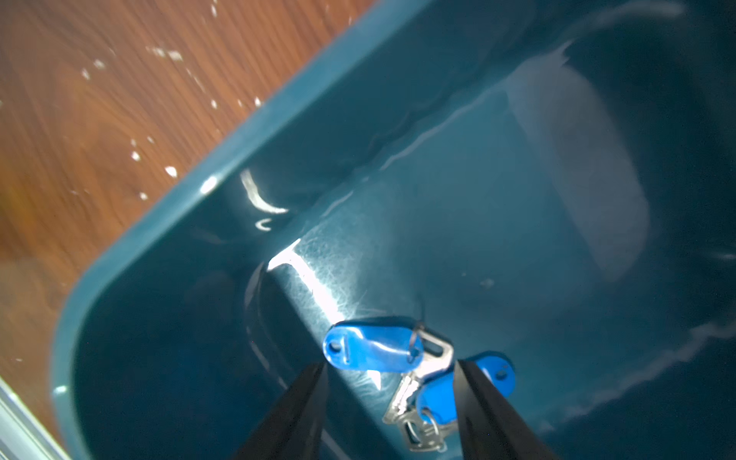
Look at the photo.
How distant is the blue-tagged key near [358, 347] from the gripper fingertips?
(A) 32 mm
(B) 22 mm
(A) 32 mm
